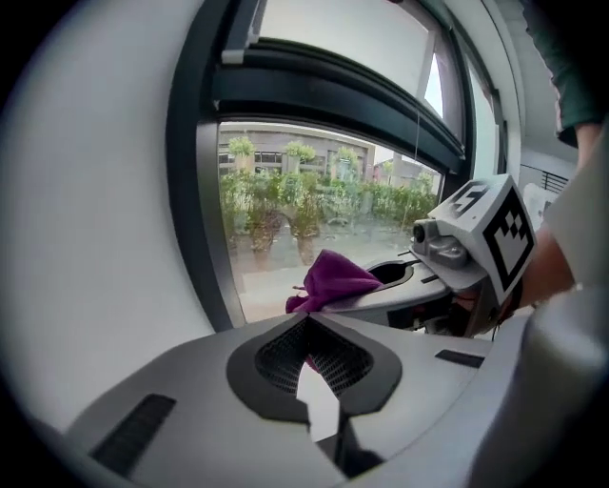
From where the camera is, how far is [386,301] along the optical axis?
3.31 inches

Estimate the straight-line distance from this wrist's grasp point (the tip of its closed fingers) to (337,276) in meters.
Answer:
0.031

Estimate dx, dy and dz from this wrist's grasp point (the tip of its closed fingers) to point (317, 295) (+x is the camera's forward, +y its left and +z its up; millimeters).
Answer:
(2, -1, 11)

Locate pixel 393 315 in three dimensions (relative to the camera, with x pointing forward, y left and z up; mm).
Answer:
(85, -61, -50)

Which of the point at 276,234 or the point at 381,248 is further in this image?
the point at 381,248

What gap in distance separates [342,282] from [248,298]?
39.4cm

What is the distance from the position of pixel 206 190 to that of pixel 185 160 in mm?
52

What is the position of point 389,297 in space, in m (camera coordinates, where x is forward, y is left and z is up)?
(0.086, -0.057, -0.037)

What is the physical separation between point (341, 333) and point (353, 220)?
0.398 metres

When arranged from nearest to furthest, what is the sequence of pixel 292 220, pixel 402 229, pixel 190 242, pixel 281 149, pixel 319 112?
pixel 190 242
pixel 319 112
pixel 281 149
pixel 292 220
pixel 402 229

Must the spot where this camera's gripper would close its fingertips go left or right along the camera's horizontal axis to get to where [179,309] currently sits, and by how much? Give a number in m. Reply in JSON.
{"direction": "left", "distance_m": 0.181}

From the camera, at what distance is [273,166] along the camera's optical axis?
292 millimetres

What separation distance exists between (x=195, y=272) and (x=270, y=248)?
0.209m

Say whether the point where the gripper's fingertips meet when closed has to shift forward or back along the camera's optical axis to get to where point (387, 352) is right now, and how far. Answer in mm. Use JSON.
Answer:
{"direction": "back", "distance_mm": 62}

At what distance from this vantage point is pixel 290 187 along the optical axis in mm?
327

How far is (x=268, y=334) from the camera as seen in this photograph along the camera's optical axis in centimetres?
6.9

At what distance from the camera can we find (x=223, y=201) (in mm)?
280

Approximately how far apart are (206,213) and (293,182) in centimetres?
20.8

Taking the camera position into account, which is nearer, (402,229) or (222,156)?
(222,156)

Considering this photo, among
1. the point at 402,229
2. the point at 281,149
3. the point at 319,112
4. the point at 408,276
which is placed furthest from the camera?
the point at 402,229

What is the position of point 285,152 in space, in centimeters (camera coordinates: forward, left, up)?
(28.3, 4.4, 19.9)

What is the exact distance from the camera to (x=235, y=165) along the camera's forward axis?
0.863 ft

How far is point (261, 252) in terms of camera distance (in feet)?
1.227

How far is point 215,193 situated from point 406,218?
0.629 m

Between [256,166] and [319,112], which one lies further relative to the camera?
[256,166]

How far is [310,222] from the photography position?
0.385 metres

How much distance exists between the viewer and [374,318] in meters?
0.091
